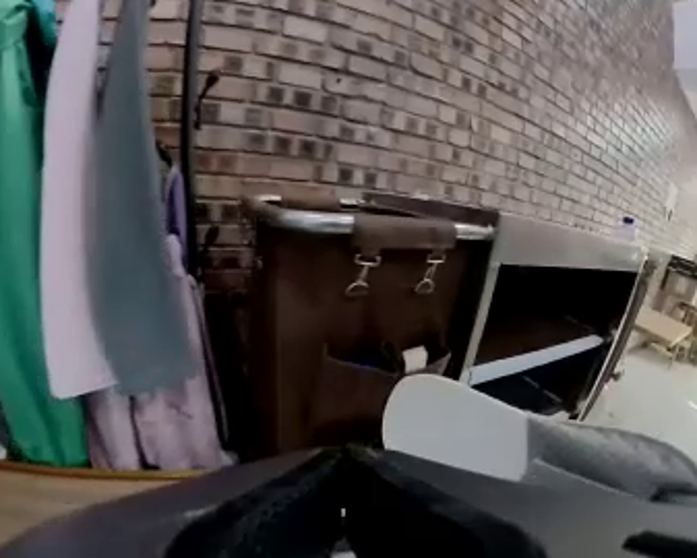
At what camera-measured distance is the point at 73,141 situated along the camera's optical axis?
26.7 centimetres

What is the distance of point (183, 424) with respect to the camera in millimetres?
485

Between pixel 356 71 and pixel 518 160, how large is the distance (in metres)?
0.743

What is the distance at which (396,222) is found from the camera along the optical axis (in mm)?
379

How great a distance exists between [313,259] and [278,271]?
54mm

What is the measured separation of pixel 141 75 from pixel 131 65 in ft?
0.057

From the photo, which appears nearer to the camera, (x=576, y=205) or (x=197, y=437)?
(x=197, y=437)

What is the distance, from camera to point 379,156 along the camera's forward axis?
35.56 inches

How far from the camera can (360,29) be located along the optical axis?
0.753 metres

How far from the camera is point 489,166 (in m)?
1.087

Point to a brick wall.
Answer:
(358, 11)

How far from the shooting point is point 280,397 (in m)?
0.458

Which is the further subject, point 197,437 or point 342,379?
point 197,437

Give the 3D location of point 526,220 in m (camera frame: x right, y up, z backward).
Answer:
(0.286, 0.098, -0.465)

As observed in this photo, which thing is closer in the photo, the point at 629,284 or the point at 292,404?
the point at 292,404

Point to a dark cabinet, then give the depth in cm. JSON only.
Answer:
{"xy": [338, 317], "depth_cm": 42.3}

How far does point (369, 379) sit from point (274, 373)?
14.7cm

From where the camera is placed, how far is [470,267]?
485 millimetres

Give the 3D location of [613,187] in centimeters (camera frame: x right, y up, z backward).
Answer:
(156.5, 57.5, -152.0)

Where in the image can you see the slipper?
[503,426]
